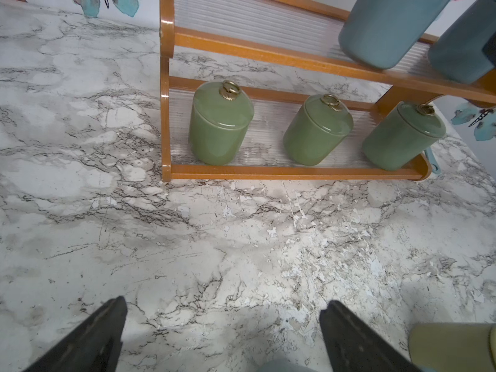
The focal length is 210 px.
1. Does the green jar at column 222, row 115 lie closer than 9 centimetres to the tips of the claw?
no
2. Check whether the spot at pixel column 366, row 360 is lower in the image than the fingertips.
yes
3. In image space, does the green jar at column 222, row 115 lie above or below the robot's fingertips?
above
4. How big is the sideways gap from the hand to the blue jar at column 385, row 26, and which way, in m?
right: 0.158 metres
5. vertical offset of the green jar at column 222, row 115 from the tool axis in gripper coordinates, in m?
up: 0.052 metres
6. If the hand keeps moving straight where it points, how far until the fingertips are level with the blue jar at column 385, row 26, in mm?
~184 millimetres
